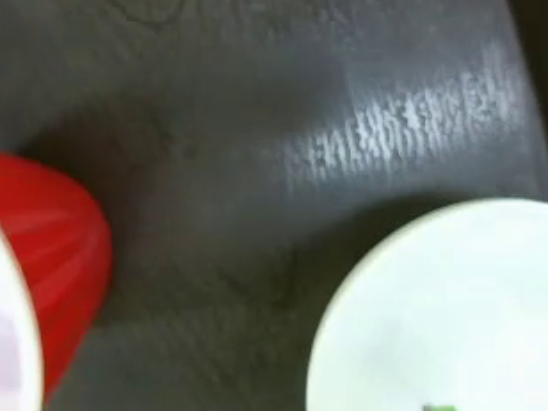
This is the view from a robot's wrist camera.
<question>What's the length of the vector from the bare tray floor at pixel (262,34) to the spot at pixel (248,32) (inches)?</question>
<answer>0.2 inches.</answer>
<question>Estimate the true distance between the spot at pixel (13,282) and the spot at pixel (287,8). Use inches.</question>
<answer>5.4 inches.</answer>
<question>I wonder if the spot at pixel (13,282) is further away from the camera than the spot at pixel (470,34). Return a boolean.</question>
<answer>False</answer>
